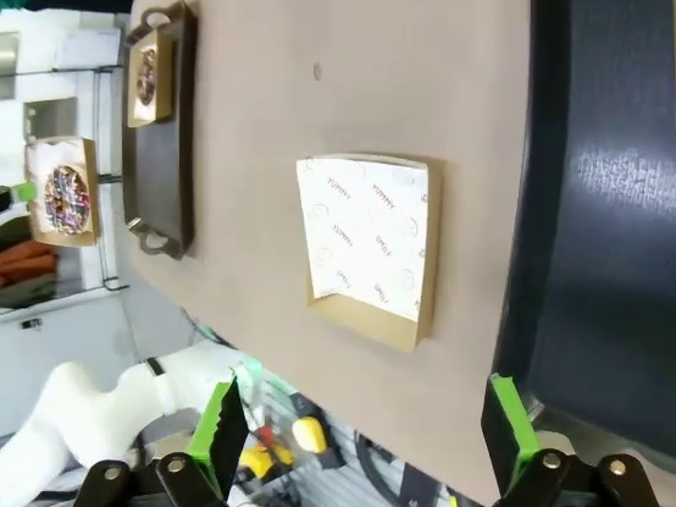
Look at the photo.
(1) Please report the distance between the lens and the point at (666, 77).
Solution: Around 18.9 centimeters
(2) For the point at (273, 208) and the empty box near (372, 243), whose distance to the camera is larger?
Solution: The point at (273, 208)
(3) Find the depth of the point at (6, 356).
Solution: Around 305.3 centimeters
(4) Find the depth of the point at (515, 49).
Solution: Around 26.1 centimeters
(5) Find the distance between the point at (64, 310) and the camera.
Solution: Around 343.1 centimeters
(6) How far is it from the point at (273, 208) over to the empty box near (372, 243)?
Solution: Around 14.6 centimeters
